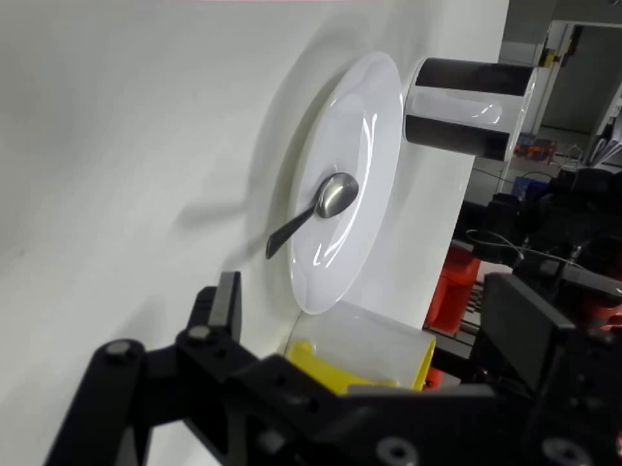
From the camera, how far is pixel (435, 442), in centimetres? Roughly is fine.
The distance from the camera to pixel (435, 442) is 8 cm.
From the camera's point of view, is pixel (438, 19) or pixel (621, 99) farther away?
Comparing pixel (621, 99) with pixel (438, 19), the object at greater depth is pixel (621, 99).
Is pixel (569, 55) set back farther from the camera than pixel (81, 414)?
Yep
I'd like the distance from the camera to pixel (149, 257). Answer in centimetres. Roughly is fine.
Relative to the camera, pixel (149, 257) sits at a depth of 18 cm.
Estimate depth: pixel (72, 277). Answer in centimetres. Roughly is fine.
Looking through the camera, pixel (72, 277) is about 14 cm away.
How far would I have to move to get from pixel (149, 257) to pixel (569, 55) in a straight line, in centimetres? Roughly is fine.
distance from pixel (149, 257) to pixel (569, 55) is roughly 293 cm
